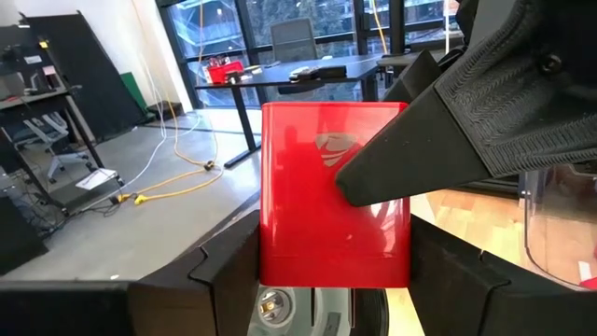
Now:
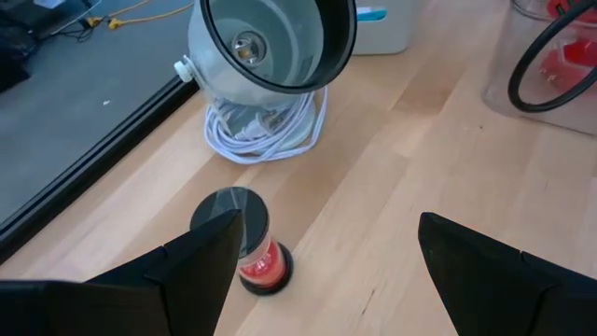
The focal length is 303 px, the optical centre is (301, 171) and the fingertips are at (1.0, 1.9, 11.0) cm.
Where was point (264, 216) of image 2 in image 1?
out of view
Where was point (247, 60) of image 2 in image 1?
[269, 313]
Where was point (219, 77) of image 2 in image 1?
out of view
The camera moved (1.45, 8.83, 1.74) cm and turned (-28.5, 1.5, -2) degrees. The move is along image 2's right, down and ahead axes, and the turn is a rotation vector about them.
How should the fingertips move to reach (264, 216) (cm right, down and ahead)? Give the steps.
Same point in image 1: out of view, so can't triangulate
Depth by eye ≈ 17.7 cm
Right of the camera = (x - centre x) * depth / focal length = (264 - 301) * 17.7 / 303 = -2.2 cm
Down from the camera = (y - centre y) * depth / focal length = (216 - 171) * 17.7 / 303 = 2.6 cm
Offset = (right, down, depth) - fingertips = (-2.2, 2.6, 17.7) - (1.0, 1.9, 11.0) = (-3.2, 0.7, 6.7) cm
Between the fingers? no
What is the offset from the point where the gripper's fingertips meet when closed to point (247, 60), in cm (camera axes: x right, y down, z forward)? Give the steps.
Same point in image 1: (269, 313)
Lens distortion: small
With the camera's turn undone = (269, 313) rotated by (28.5, -1.5, 2) degrees = (262, 152)
Disparity in y = 152 - 60 = 92 px
Pixels from centre = 152 - 171 = -19 px
Depth = (focal length * move down - pixels from centre * move ahead) / disparity = (303 * 8.83 - (-19) * 1.74) / 92 = (2675.49 - (-33.06)) / 92 = 2708.55 / 92 = 29.4 cm
Right of the camera = (x - centre x) * depth / focal length = (247 - 301) * 29.4 / 303 = -5.2 cm
Down from the camera = (y - centre y) * depth / focal length = (60 - 171) * 29.4 / 303 = -10.8 cm
Offset = (right, down, depth) - fingertips = (-5.2, -10.8, 29.4) - (1.0, 1.9, 11.0) = (-6.2, -12.7, 18.4) cm
Between the fingers? no
